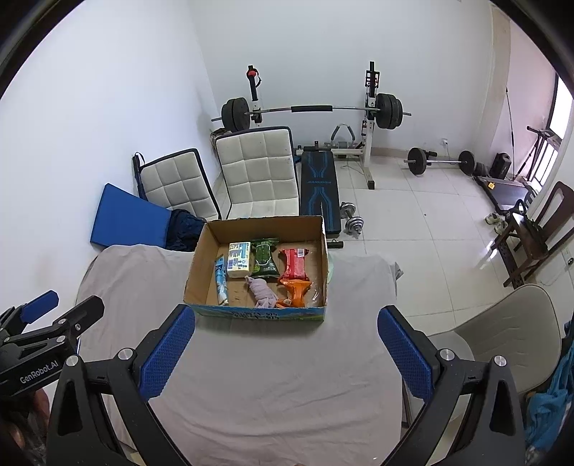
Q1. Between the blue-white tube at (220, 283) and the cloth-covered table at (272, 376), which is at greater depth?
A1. The blue-white tube.

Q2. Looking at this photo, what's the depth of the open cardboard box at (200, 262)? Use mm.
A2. 542 mm.

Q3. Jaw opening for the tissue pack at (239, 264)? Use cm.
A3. 6.1 cm.

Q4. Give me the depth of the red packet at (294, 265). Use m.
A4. 0.546 m.

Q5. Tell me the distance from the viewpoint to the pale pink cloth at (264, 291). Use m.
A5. 0.511 m.

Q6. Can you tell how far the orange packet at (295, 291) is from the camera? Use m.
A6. 0.487 m.

